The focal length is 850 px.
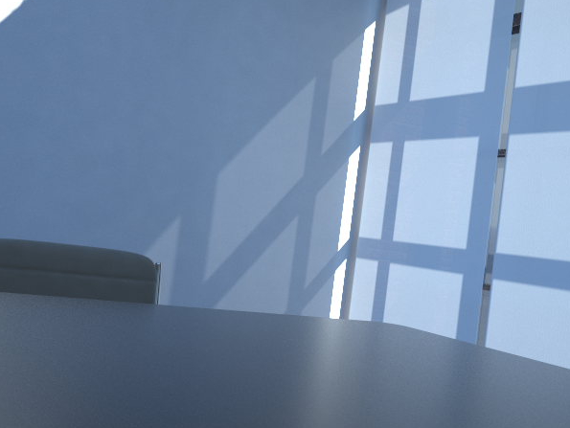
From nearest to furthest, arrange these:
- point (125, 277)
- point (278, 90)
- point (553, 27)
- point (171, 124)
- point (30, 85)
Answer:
1. point (125, 277)
2. point (553, 27)
3. point (30, 85)
4. point (171, 124)
5. point (278, 90)

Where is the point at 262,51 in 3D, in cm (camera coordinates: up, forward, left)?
(102, 528, 14)

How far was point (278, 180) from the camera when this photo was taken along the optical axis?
212 inches

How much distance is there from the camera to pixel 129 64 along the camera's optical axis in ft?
16.0

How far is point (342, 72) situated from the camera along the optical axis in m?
5.57

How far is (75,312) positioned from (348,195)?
3.99 meters

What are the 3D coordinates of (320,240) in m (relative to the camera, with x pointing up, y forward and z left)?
(-0.17, 5.54, -0.23)

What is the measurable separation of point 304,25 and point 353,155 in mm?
915

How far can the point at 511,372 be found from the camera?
1.70 metres

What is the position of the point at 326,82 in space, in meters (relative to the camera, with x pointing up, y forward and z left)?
(0.86, 5.52, -0.27)

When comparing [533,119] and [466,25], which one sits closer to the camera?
[533,119]

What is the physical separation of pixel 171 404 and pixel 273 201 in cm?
437

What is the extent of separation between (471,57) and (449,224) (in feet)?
3.11

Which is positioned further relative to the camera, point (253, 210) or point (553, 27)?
point (253, 210)

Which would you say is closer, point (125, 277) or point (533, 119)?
point (125, 277)

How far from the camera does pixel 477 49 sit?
475cm

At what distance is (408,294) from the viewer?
16.5 feet

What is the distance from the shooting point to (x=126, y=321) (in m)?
1.72

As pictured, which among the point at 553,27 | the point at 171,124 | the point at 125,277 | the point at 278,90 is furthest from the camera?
the point at 278,90

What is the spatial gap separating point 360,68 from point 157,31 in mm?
1432

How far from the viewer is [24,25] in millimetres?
4588

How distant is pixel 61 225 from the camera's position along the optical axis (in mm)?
4732

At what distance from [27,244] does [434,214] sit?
3.08m
